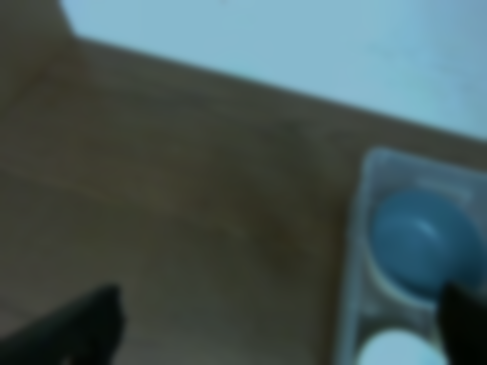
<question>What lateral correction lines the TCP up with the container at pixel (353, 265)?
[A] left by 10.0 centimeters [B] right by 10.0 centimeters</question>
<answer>[B] right by 10.0 centimeters</answer>
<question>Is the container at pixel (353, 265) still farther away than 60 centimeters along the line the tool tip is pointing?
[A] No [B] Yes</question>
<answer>[A] No</answer>
